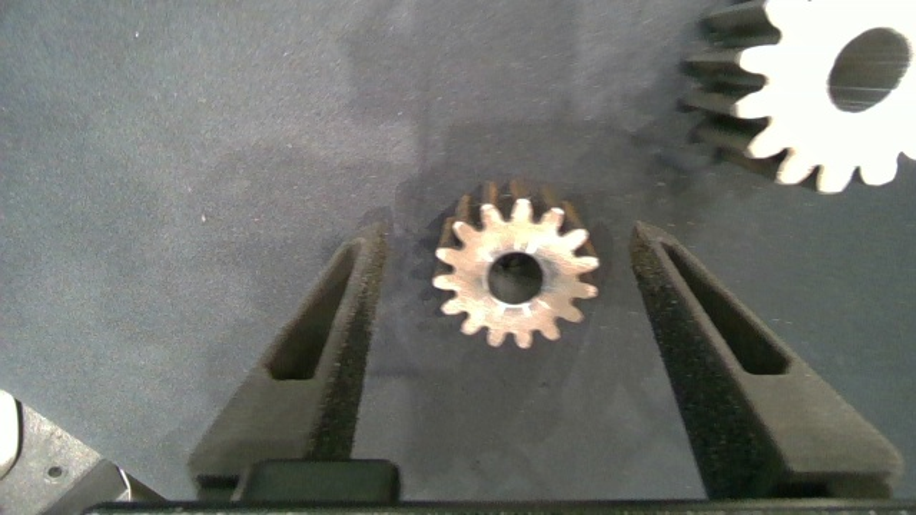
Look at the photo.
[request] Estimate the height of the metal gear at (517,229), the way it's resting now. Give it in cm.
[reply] 2.9 centimetres
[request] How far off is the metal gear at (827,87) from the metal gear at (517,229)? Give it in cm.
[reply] 7.3 centimetres
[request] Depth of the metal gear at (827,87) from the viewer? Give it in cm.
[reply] 9.9 centimetres
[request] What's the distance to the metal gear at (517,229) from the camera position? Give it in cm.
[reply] 10.7 centimetres
